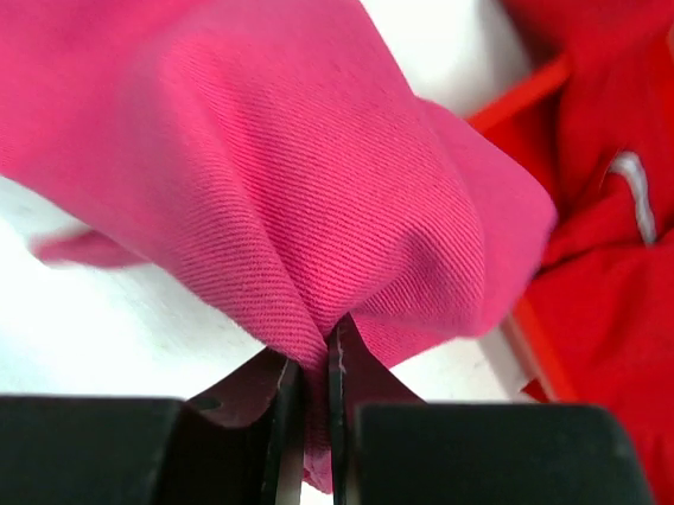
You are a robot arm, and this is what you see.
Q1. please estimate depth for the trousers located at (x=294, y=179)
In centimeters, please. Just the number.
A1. 12.3

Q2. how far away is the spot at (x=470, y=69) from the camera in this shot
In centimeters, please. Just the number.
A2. 33.5

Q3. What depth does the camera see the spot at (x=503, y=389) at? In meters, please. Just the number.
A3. 0.371

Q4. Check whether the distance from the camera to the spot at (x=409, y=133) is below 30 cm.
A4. Yep

